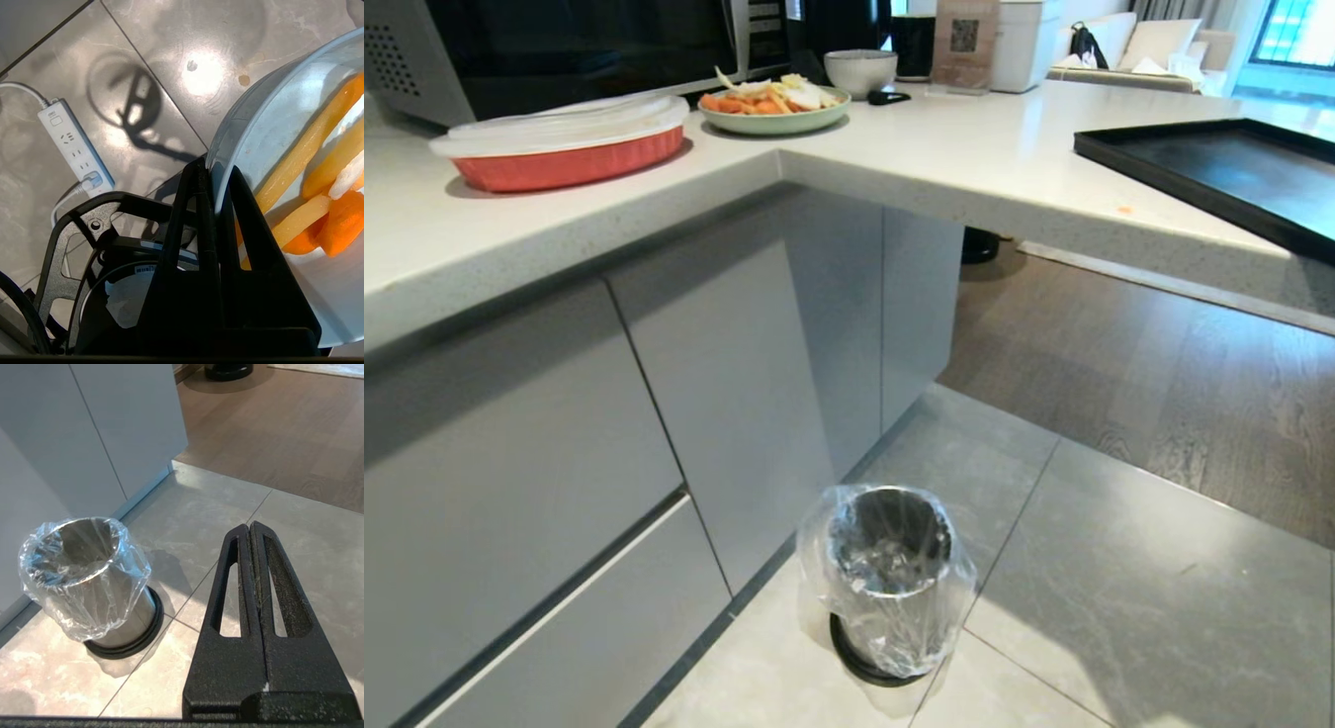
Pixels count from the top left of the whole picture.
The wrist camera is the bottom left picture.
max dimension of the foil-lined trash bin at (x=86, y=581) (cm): 37
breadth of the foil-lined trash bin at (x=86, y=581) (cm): 22
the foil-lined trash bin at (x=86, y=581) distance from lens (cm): 61
